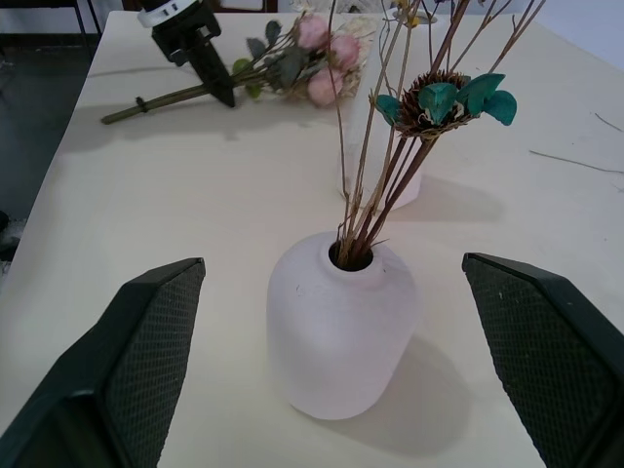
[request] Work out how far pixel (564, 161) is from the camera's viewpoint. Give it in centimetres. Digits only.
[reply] 40.4
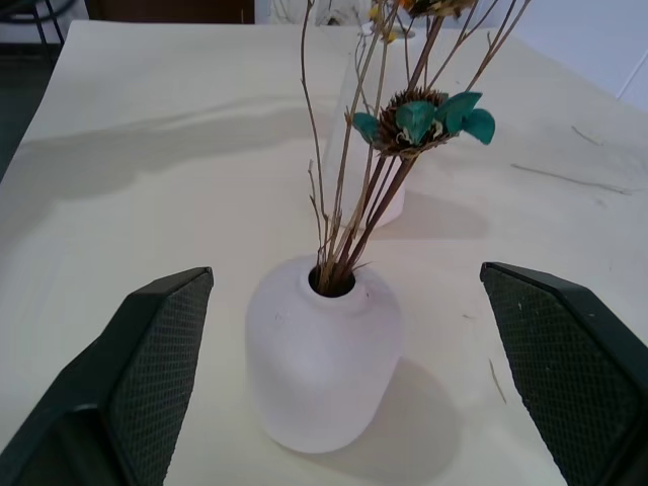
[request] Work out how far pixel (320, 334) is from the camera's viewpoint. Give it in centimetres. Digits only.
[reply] 15.2
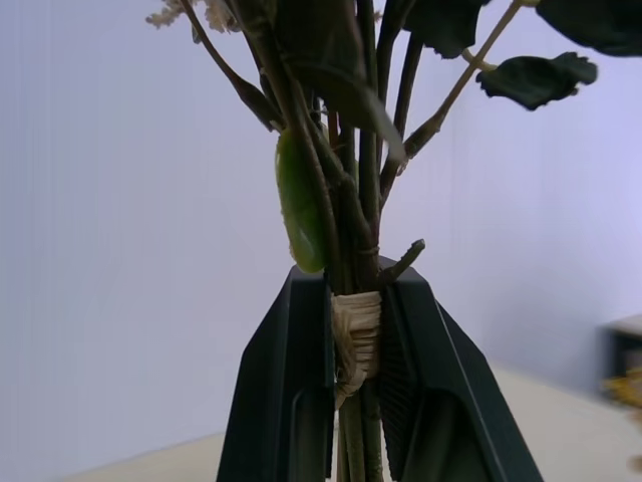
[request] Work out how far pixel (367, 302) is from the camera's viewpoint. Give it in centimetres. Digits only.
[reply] 7.9
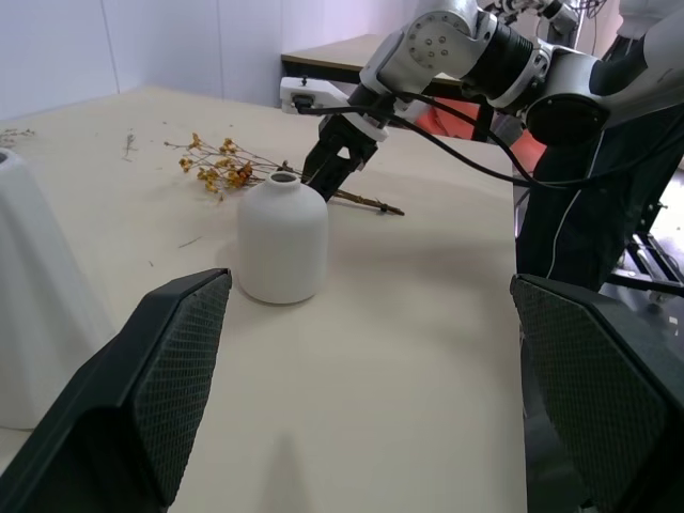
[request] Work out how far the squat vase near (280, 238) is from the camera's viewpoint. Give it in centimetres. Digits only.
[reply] 30.7
